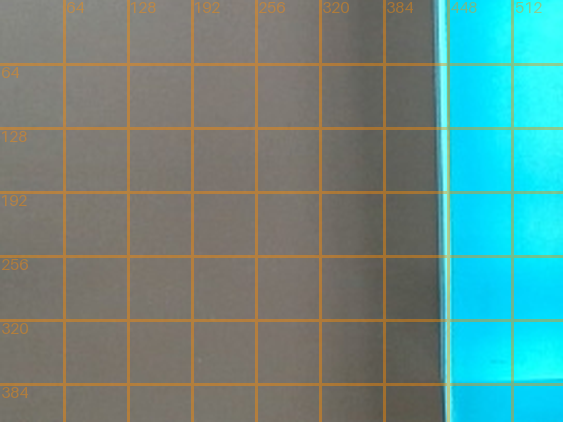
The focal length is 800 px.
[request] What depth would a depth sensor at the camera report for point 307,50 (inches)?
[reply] Maybe 21.5 inches.
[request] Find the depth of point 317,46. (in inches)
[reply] It's 21.4 inches away.
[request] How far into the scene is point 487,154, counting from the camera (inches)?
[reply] It's about 21.8 inches away.
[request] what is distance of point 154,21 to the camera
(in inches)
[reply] Roughly 21.6 inches from the viewpoint.
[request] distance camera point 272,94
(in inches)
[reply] Roughly 21.9 inches from the viewpoint.
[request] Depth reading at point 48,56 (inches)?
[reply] I'd say 22.0 inches.
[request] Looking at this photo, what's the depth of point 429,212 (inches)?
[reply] It's about 22.4 inches away.
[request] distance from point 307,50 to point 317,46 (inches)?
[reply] 0.3 inches or so.
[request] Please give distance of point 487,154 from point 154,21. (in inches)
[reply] 9.8 inches or so.
